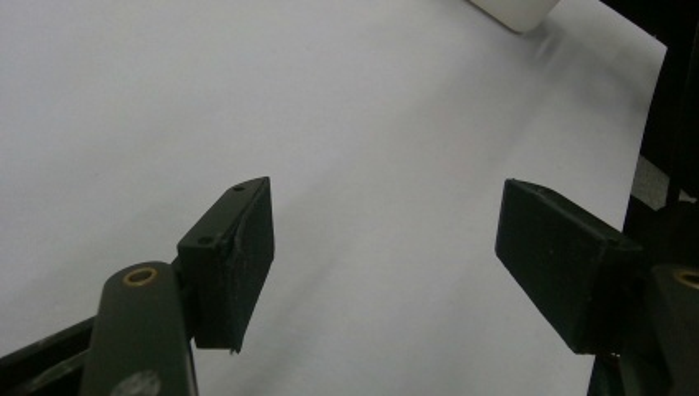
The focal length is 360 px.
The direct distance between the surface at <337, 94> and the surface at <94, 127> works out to 135 mm.
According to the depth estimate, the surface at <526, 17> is 325 mm from the camera.
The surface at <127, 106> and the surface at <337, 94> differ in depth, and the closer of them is the surface at <127, 106>.
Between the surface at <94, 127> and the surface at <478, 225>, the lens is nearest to the surface at <94, 127>.
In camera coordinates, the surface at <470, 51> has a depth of 306 mm.
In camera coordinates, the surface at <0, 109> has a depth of 164 mm.
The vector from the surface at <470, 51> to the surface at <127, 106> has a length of 262 mm.
